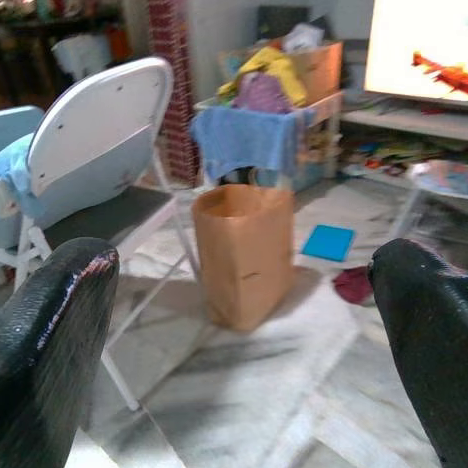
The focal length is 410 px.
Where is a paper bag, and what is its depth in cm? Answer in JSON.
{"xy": [243, 222], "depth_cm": 100.2}
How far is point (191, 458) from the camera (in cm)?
86.6
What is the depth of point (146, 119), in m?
0.93
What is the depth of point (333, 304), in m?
1.19
